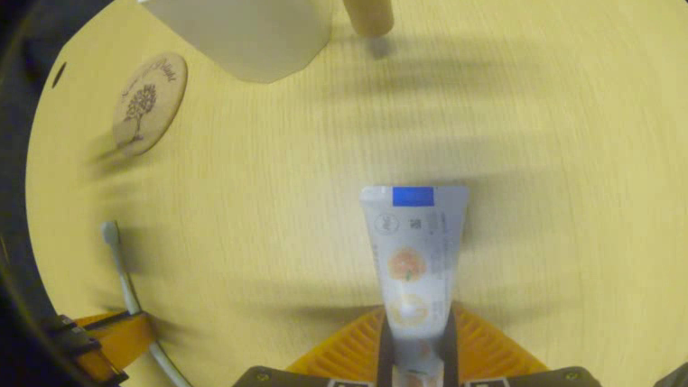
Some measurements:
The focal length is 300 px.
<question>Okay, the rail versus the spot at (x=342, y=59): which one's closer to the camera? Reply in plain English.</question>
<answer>There isn't a rail in this view.</answer>
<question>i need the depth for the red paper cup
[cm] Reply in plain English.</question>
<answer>I'd need a view that shows the red paper cup, and this one doesn't.</answer>
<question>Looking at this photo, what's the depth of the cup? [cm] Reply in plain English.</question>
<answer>Roughly 9.0 centimetres from the viewpoint.</answer>
